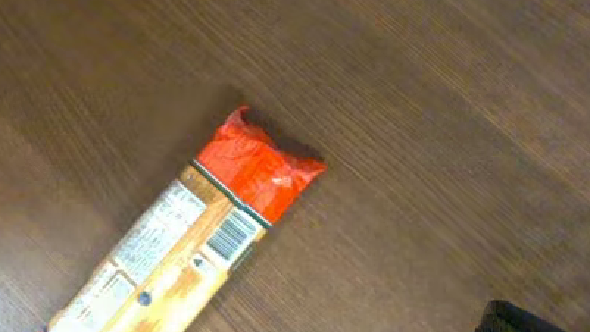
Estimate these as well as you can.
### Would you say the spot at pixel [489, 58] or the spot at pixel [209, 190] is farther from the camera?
the spot at pixel [489, 58]

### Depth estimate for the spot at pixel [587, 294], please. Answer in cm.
39.8 cm

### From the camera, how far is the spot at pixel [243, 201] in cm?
36.7 cm

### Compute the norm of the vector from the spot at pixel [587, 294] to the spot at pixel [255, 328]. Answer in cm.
25.9 cm

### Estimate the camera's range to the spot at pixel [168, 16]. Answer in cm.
42.3 cm

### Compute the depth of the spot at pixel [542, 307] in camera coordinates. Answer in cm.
39.5 cm

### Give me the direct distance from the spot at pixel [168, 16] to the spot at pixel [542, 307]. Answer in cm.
39.3 cm

